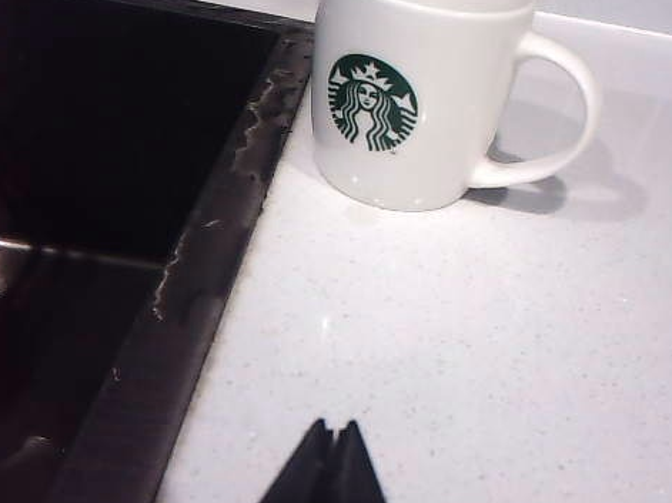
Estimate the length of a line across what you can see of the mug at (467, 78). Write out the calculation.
Real size ≈ 11.3 cm
Edge pixels: (312, 67), (598, 89)
Size in pixels = √((598 − 312)² + (89 − 67)²) = 287 px
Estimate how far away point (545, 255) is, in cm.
27.0
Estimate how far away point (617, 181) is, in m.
0.329
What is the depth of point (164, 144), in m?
0.443
